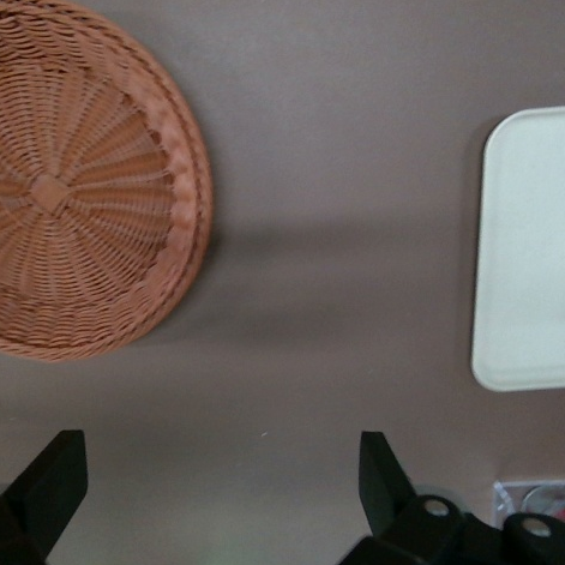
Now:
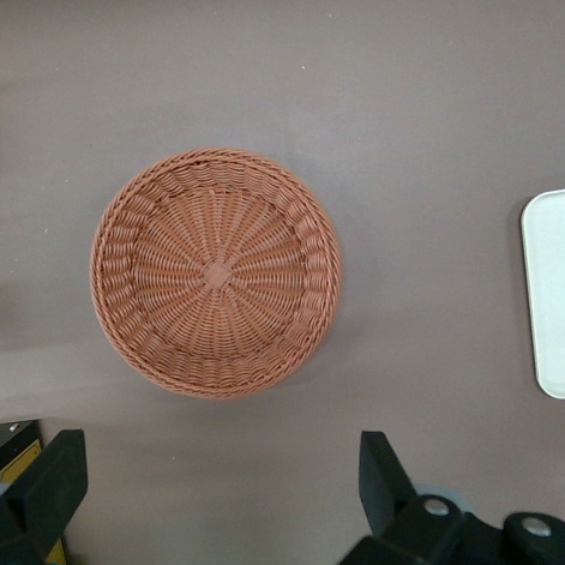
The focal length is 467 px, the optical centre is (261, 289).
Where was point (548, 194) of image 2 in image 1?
[529, 114]
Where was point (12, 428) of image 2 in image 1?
out of view
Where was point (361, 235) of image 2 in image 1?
[257, 152]
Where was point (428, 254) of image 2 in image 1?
[349, 187]
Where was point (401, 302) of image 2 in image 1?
[305, 251]
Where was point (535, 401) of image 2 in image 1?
[464, 388]
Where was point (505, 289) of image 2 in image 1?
[448, 244]
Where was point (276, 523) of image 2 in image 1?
[139, 499]
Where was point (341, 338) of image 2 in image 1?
[223, 291]
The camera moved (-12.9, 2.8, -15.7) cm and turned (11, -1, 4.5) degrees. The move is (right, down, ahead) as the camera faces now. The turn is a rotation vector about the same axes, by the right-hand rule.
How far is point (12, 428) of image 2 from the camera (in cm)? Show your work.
In image 1: out of view, so can't triangulate
Depth ≈ 59.2 cm
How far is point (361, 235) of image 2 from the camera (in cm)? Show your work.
In image 1: (257, 152)
Lens distortion: small
With the camera's turn undone = (257, 152) rotated by (-11, 1, -4.5) degrees = (258, 246)
Shift in x = 258 − 361 = -103 px
Pixels from centre = 258 − 261 = -3 px
Depth = (focal length × move right − pixels from centre × move ahead) / shift = (467 × (-12.9) − (-3) × (-15.7)) / (-103) = (-6024.3 − 47.1) / (-103) = -6071.4 / (-103) = 58.9 cm
